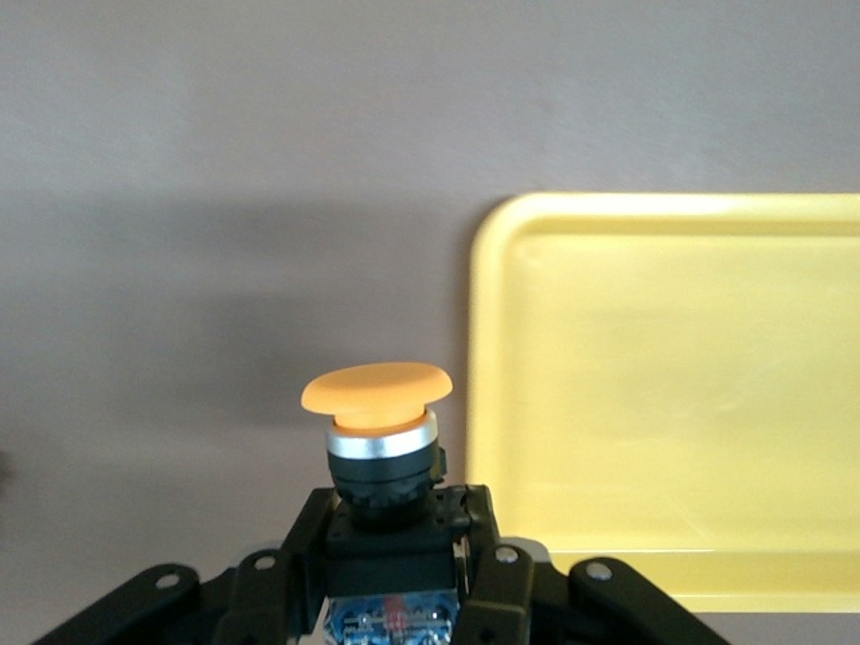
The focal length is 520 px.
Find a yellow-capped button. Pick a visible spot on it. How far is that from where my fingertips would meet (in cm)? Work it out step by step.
Where the fingertips would meet: at (398, 514), depth ≈ 16.4 cm
Yellow-capped button: at (376, 402), depth ≈ 12.8 cm
Forward = object depth - fingertip depth = 12.8 - 16.4 = -3.6 cm
Right of the fingertips ≈ -0.3 cm
Down from the fingertips ≈ -4.1 cm
Straight-line distance = √(forward² + right² + down²) = √((-3.6)² + (-0.3)² + (-4.1)²) = 5.5 cm
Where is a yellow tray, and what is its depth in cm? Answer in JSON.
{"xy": [672, 402], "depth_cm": 33.1}
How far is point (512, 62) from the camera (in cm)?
28.4
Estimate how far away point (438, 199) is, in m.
0.301
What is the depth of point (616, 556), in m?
0.354
